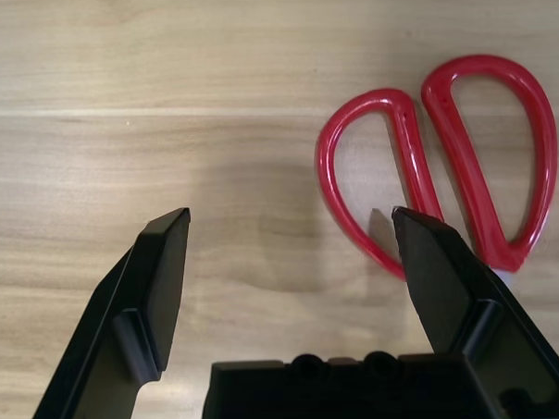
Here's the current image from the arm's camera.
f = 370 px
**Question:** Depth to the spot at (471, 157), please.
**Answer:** 13 centimeters

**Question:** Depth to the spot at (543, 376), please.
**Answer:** 7 centimeters

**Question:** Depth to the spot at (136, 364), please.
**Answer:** 8 centimeters

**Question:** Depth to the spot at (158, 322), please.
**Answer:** 9 centimeters

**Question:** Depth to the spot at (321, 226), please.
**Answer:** 15 centimeters

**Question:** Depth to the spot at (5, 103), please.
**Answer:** 17 centimeters

